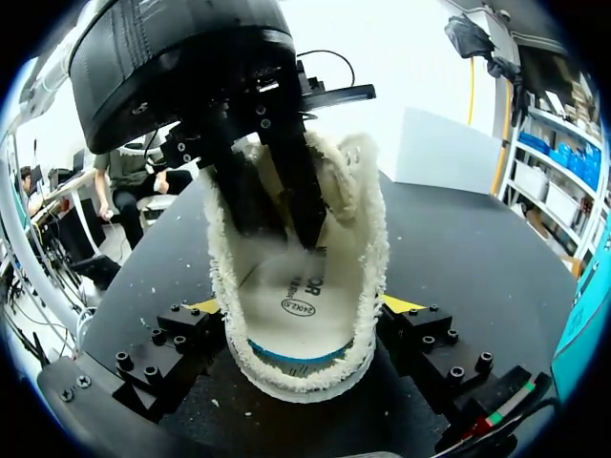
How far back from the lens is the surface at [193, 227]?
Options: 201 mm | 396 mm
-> 201 mm
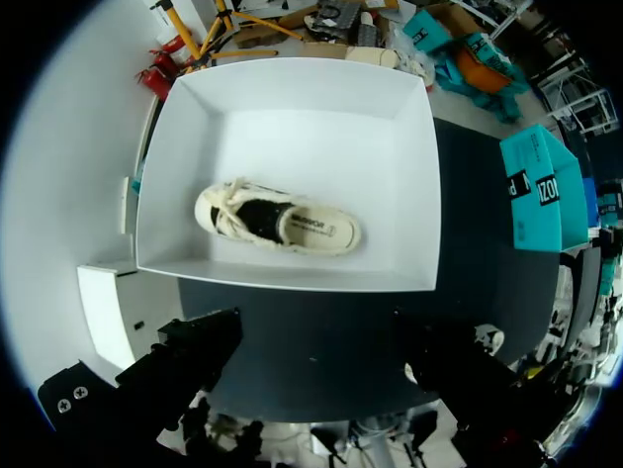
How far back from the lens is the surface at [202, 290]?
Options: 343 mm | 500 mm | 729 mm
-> 343 mm
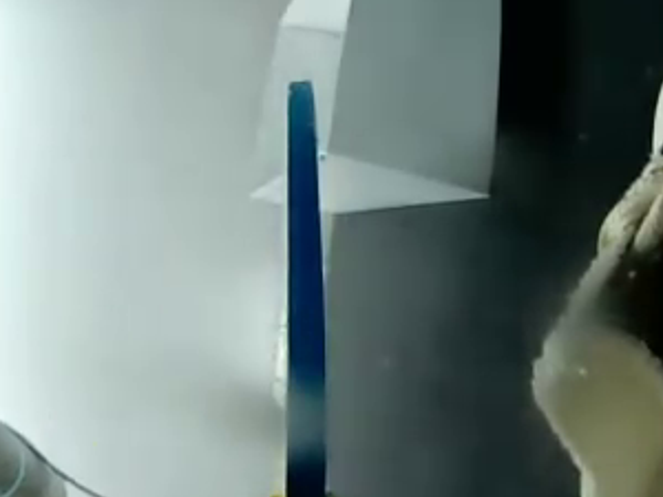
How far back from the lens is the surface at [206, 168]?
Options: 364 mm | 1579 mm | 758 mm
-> 1579 mm
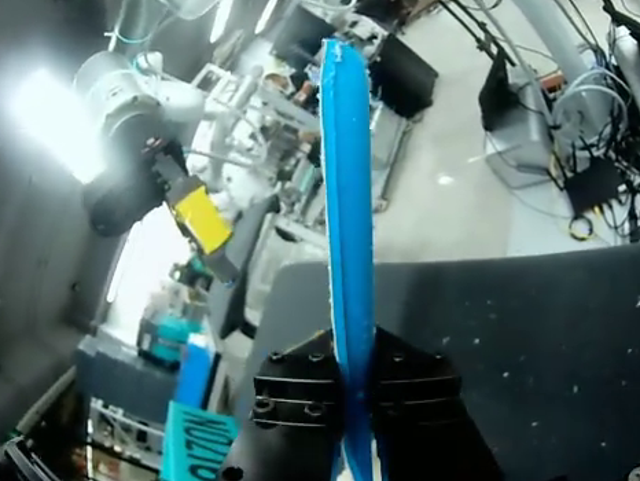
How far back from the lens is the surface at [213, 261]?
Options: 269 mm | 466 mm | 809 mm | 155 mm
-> 269 mm
